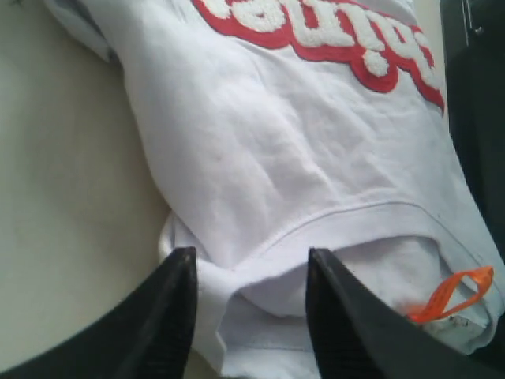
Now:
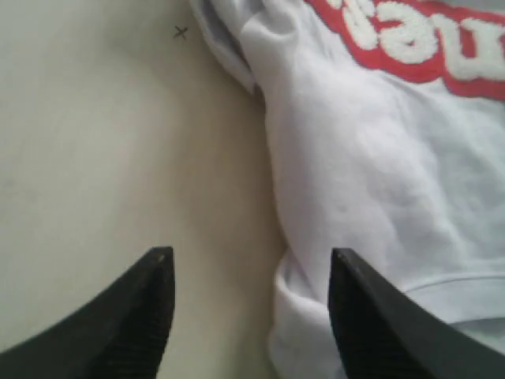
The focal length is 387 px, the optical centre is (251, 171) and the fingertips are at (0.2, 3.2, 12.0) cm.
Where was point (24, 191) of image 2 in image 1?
out of view
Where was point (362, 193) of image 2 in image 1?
[232, 143]
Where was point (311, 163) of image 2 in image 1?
[177, 116]
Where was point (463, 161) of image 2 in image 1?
[320, 113]
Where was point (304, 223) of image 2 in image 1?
[181, 177]
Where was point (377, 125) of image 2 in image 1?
[237, 81]
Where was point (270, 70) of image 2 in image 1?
[120, 27]
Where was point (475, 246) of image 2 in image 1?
[343, 184]
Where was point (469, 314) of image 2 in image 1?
[350, 240]
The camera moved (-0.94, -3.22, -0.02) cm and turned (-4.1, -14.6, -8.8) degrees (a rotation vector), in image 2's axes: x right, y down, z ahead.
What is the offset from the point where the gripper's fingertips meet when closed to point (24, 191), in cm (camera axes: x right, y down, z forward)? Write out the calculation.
Same point in image 1: out of view, so can't triangulate
Estimated depth ≈ 15.7 cm
Right of the camera = (x − centre x) × depth ÷ focal length = (24 − 251) × 15.7 ÷ 387 = -9.2 cm
Down from the camera = (y − centre y) × depth ÷ focal length = (191 − 171) × 15.7 ÷ 387 = 0.8 cm
Offset = (right, down, depth) − fingertips = (-9.2, 0.8, 15.7) − (0.2, 3.2, 12.0) = (-9.4, -2.4, 3.7) cm
Is that point where the fingertips would close? no
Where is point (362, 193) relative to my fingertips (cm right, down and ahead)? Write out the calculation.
Same point in image 1: (232, 143)
Lens distortion: small
With the camera's turn undone = (232, 143) rotated by (4.1, 14.6, 8.8) degrees = (339, 119)
Parallax in y = 119 − 193 = -74 px
Pixels from centre = 119 − 171 = -52 px
Depth = (focal length × move down − pixels from centre × move ahead) ÷ parallax = (387 × (-3.22) − (-52) × (-0.02)) ÷ (-74) = (-1246.14 − 1.04) ÷ (-74) = -1247.18 ÷ (-74) = 16.9 cm
Right of the camera = (x − centre x) × depth ÷ focal length = (362 − 251) × 16.9 ÷ 387 = 4.8 cm
Down from the camera = (y − centre y) × depth ÷ focal length = (193 − 171) × 16.9 ÷ 387 = 1.0 cm
Offset = (right, down, depth) − fingertips = (4.8, 1.0, 16.9) − (0.2, 3.2, 12.0) = (4.6, -2.2, 4.9) cm
Is that point where the fingertips would close? no
